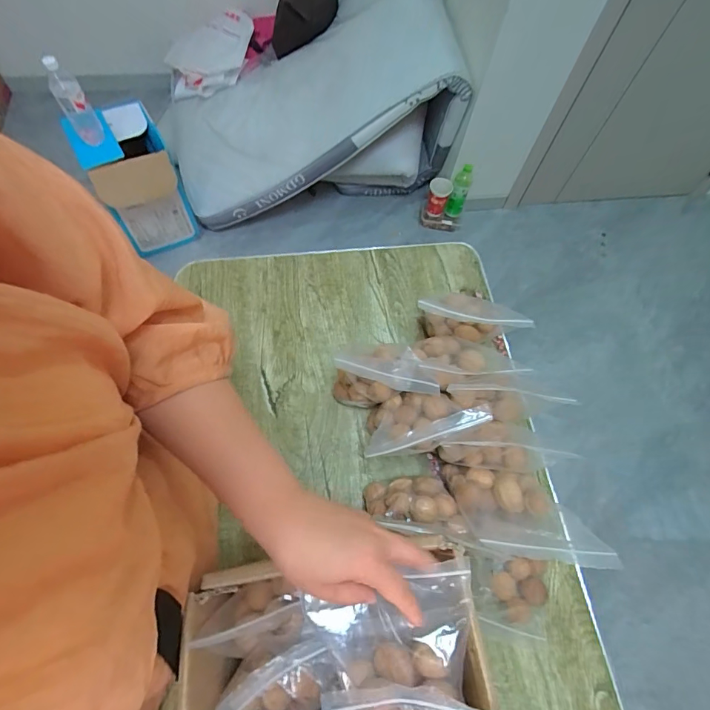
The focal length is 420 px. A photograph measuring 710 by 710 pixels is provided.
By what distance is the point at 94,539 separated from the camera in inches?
8.13

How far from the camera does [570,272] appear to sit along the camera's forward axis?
4.811 feet

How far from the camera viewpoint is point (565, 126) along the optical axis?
4.468ft

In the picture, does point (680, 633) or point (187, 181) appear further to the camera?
point (187, 181)

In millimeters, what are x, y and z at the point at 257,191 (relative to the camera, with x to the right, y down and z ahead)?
(-325, -545, 1399)

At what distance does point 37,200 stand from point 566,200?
1727 mm

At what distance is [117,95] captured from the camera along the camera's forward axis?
4.921 feet

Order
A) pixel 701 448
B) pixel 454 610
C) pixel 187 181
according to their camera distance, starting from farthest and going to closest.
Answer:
pixel 187 181 → pixel 701 448 → pixel 454 610

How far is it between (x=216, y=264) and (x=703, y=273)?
1641 millimetres

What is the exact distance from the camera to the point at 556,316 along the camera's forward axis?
1.39m

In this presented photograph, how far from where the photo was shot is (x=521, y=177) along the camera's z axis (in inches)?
58.43

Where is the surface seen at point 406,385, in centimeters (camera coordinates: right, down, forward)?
(6.4, 3.8, 52.4)

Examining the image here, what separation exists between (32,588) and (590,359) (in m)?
1.47

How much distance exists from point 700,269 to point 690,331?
0.26m

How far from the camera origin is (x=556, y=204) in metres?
1.56

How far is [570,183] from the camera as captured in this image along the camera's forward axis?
1.53 meters

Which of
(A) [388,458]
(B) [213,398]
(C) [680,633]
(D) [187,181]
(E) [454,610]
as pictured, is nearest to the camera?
(B) [213,398]

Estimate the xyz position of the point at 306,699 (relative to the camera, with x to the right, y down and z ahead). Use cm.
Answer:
(-4.9, 34.4, 41.9)

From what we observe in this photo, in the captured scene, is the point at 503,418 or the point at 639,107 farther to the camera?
the point at 639,107

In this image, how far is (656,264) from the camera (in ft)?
4.93

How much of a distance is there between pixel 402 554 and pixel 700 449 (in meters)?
1.39

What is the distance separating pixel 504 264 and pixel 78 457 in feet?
4.79

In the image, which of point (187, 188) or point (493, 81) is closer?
point (493, 81)
